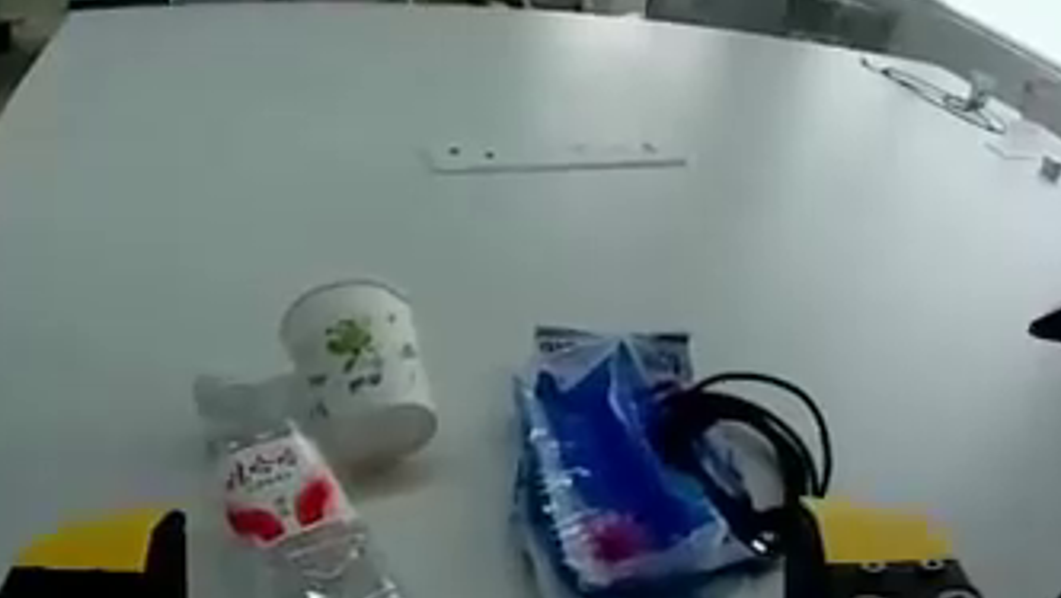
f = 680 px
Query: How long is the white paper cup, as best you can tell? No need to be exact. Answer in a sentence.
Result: The length of the white paper cup is about 10cm.
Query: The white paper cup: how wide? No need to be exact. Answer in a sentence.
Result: The white paper cup is roughly 6cm across.
